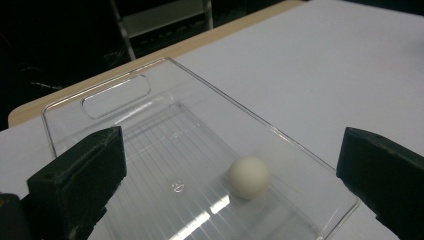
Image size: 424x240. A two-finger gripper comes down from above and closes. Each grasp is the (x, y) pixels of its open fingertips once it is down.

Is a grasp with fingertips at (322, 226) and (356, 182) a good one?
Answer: No

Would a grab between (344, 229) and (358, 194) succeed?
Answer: Yes

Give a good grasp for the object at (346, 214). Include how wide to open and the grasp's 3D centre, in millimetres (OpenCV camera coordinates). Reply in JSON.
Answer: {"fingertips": [[331, 235], [367, 189]], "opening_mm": 67, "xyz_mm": [132, 86, 204]}

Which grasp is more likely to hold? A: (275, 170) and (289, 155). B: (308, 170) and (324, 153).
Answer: B

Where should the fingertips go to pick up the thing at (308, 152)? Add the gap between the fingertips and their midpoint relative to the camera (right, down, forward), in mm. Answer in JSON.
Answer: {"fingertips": [[288, 150], [301, 138]], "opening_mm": 27, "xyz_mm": [101, 30, 264]}

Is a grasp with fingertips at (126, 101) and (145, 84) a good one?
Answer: No

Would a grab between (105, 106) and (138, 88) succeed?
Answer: No

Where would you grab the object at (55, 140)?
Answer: [[135, 84], [137, 101]]

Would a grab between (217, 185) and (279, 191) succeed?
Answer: Yes

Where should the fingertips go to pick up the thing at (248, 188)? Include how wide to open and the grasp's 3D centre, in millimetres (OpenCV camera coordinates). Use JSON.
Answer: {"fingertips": [[218, 182], [278, 190]], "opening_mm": 61, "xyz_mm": [37, 67, 221]}

